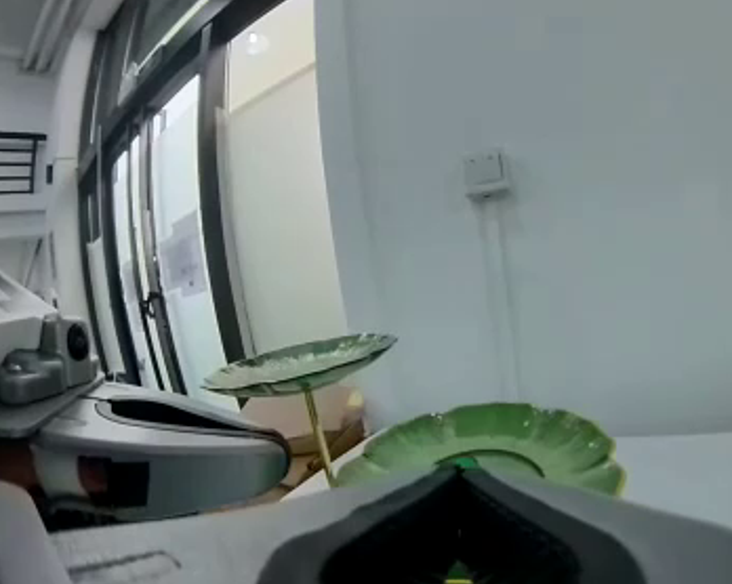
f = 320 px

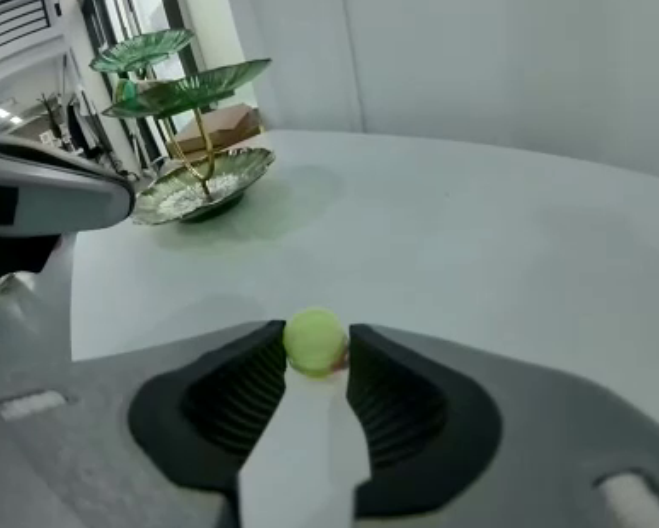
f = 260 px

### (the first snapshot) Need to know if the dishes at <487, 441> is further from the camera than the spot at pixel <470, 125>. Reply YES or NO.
NO.

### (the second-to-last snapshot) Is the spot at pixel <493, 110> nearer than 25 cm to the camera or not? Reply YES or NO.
NO.

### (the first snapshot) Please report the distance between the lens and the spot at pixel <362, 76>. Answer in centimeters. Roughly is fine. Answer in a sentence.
The spot at pixel <362, 76> lies at roughly 69 cm from the camera.

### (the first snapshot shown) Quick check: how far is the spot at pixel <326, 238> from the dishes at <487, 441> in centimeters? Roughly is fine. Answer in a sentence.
Going straight from the spot at pixel <326, 238> to the dishes at <487, 441> covers 103 cm.

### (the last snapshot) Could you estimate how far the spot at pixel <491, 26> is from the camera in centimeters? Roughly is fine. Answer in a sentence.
The distance between the lens and the spot at pixel <491, 26> is 29 cm.

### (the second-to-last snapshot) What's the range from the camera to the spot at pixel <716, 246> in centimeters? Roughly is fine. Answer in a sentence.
From where the picture was taken, the spot at pixel <716, 246> is about 34 cm away.

